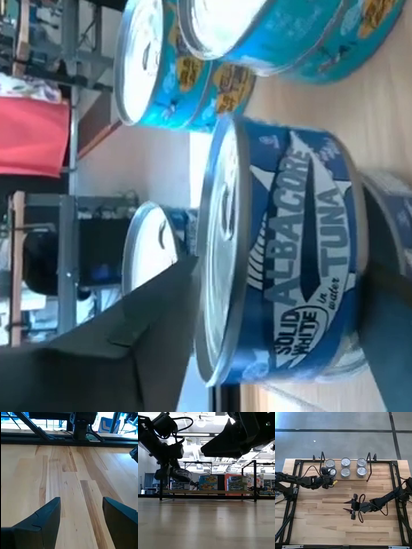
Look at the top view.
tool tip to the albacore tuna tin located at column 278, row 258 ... 1 inch
